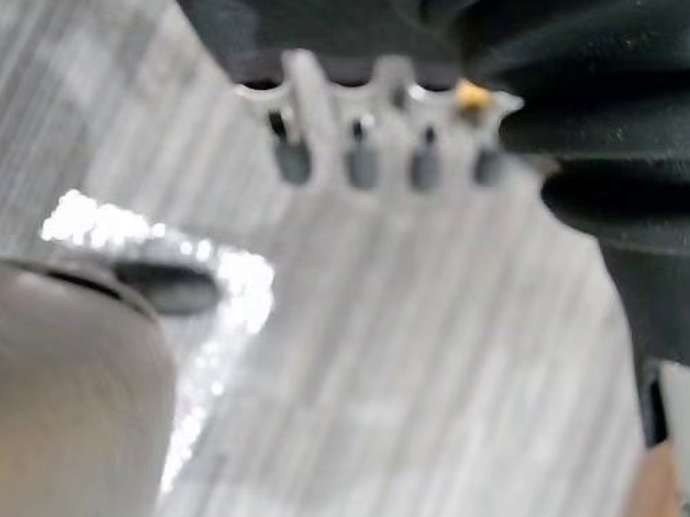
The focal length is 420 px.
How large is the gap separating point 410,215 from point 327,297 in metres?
0.190

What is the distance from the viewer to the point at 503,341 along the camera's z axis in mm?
782

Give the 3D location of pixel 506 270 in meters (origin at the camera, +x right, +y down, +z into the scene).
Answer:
(0.303, 0.024, 0.766)

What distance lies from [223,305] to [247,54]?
534mm

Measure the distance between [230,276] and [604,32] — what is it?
583 mm

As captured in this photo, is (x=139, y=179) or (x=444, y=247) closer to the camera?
(x=139, y=179)

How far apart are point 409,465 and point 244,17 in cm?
78.4

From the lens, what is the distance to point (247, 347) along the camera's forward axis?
2.029 feet

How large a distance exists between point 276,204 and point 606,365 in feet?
2.613

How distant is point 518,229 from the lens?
0.765 m

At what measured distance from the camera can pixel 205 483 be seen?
0.617 m

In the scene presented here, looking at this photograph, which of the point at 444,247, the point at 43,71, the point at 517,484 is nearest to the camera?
the point at 43,71

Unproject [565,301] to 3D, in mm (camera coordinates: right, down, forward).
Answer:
(451, 88, 828)

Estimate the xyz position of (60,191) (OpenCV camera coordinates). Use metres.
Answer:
(-0.336, -0.078, 0.538)

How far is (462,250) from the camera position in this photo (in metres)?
0.727

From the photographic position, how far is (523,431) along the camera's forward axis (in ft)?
2.712

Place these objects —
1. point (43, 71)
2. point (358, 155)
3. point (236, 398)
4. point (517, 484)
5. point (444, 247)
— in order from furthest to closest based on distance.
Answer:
point (517, 484) → point (444, 247) → point (236, 398) → point (43, 71) → point (358, 155)

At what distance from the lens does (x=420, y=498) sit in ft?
2.479

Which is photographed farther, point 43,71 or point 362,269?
point 362,269

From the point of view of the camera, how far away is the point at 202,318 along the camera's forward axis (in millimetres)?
597

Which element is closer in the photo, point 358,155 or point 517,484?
point 358,155

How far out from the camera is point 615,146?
5.6 centimetres

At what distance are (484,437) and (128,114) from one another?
78.5 cm
